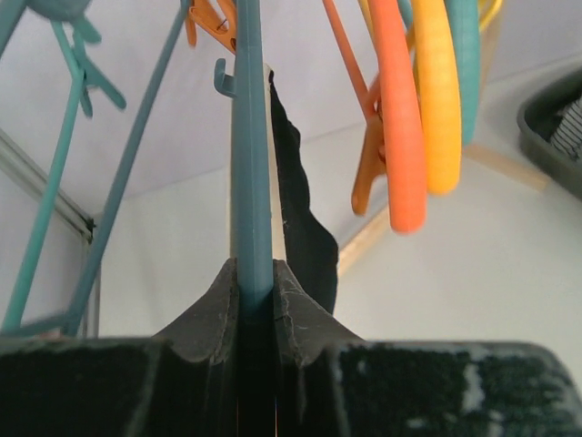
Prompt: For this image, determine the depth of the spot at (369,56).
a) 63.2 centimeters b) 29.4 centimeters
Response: a)

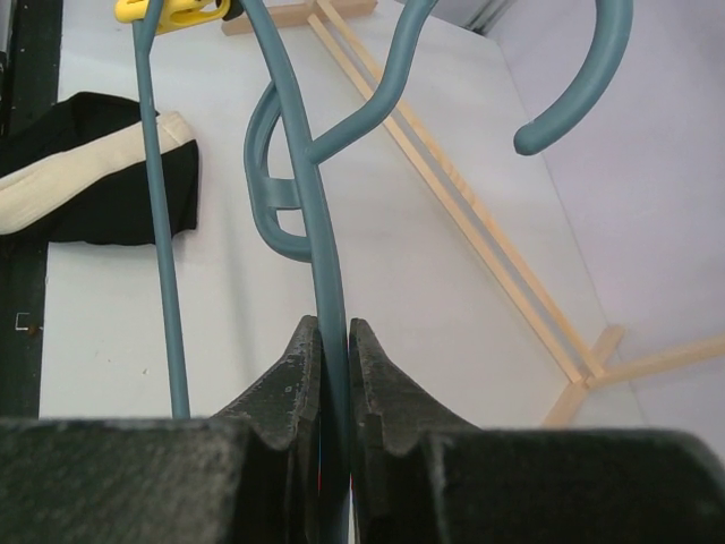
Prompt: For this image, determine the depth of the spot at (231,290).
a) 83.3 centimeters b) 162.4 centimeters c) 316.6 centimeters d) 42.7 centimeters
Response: d)

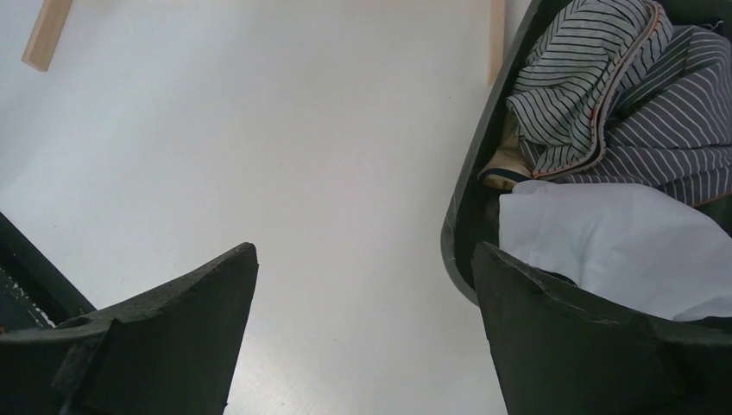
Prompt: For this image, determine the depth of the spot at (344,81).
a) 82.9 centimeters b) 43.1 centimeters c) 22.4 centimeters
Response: b)

